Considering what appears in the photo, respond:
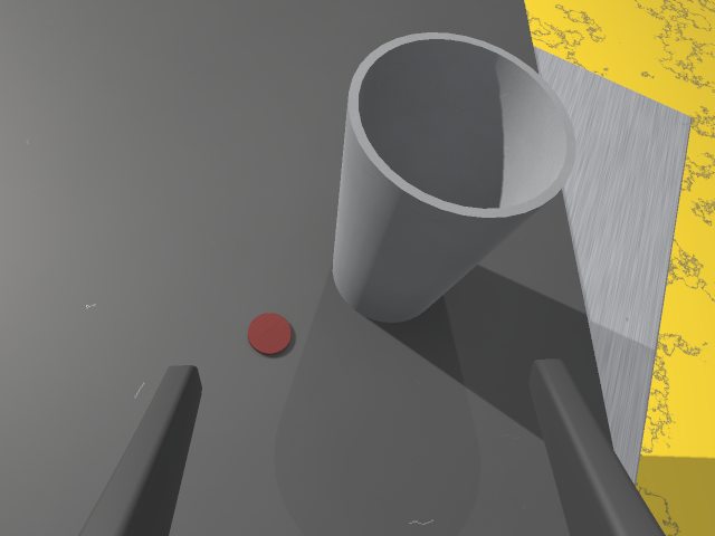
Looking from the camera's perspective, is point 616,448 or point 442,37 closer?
point 442,37

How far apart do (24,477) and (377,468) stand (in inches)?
4.97

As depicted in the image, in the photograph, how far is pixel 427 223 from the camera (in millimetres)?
165

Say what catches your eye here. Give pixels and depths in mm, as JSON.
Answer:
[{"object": "coin", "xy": [269, 334], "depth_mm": 239}, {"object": "cup", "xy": [450, 151], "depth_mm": 226}]

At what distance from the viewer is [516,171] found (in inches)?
8.03

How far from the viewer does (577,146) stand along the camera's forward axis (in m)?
0.33

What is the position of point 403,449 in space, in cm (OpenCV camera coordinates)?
(1.8, 7.2, 22.9)

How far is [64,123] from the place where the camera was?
26.9cm

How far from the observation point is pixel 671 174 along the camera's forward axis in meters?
0.33

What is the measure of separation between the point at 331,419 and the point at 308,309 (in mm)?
48

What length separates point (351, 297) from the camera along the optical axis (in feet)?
0.80

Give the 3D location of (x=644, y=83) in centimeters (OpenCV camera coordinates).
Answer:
(70.5, -45.5, 141.7)

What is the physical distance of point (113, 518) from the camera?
0.10 metres

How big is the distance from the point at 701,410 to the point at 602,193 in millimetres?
908

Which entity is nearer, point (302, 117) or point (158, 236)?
point (158, 236)

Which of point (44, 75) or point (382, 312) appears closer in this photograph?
point (382, 312)

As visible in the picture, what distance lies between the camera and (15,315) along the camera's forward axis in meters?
0.23

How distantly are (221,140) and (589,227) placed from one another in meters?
0.19
